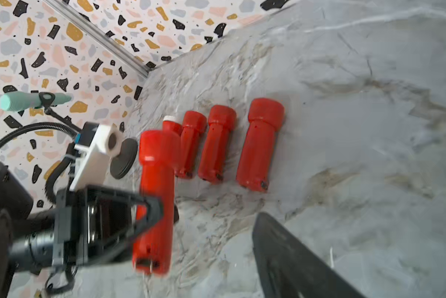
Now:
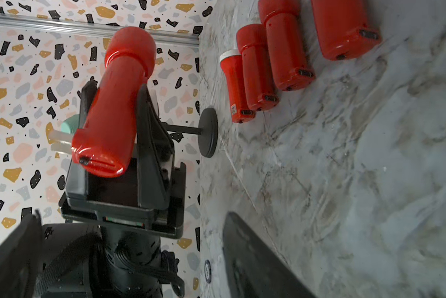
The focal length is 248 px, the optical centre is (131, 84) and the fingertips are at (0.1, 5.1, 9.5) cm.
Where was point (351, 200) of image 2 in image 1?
[208, 272]
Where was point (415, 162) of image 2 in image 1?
[251, 270]
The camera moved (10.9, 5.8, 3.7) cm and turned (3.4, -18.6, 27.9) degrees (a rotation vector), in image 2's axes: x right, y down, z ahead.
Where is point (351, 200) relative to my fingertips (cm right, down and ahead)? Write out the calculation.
Same point in image 1: (208, 272)
Lens distortion: small, but non-square pixels can throw off triangulation
Estimated depth ~ 22.1 cm
Right of the camera ~ 19.6 cm
Down from the camera ~ 9.6 cm
From the fingertips = (right, down, depth) - fingertips = (19.6, 9.6, 22.1) - (0.1, 5.1, 9.5) = (19.5, 4.5, 12.6) cm
Between the fingers? no
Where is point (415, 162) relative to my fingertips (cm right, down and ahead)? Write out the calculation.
Same point in image 1: (251, 270)
Lens distortion: small, but non-square pixels can throw off triangulation
Estimated depth ~ 17.5 cm
Right of the camera ~ 20.1 cm
Down from the camera ~ 5.1 cm
From the fingertips = (right, down, depth) - fingertips = (20.1, 5.1, 17.5) - (0.1, 5.1, 9.5) = (20.0, 0.0, 8.0) cm
Between the fingers? no
